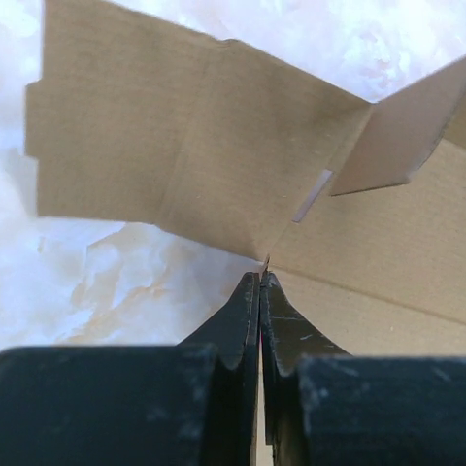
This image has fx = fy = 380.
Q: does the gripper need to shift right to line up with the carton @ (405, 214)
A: Yes.
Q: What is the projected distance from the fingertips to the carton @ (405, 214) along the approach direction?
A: The axial distance from the jaws to the carton @ (405, 214) is 3.4 cm.
